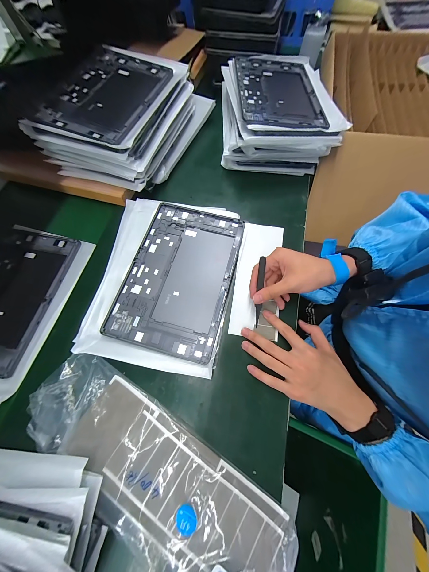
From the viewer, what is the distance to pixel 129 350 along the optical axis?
27.6 centimetres

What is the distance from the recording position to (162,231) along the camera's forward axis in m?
0.354

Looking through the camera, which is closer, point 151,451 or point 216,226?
point 151,451

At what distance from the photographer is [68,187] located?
0.405 metres

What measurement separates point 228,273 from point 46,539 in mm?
353

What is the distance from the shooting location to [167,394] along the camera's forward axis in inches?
11.13

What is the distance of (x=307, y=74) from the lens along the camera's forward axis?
17.68 inches

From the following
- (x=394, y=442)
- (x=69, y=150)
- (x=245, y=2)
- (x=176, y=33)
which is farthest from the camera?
(x=176, y=33)

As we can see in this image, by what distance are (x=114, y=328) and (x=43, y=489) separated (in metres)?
0.184

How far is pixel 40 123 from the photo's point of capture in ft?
1.062

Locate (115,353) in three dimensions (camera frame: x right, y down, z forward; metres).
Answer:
(-0.138, 0.095, 0.271)

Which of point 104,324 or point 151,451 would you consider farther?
point 104,324

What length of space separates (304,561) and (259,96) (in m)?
1.004

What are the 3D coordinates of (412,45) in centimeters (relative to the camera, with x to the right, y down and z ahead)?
(55.4, -67.4, 54.2)

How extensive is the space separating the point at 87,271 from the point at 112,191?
0.553 feet

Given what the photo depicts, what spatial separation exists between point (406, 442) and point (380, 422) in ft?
0.124

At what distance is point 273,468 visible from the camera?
25.4 centimetres

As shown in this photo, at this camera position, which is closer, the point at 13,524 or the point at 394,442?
the point at 13,524

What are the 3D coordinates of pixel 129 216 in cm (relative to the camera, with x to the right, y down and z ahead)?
(-16.1, -13.2, 36.8)

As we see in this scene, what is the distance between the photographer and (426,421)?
21.8 centimetres

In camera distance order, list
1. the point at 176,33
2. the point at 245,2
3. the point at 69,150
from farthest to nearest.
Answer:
the point at 176,33 > the point at 245,2 > the point at 69,150

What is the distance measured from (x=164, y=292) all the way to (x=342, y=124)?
453 millimetres

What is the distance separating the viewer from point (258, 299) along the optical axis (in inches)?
11.59
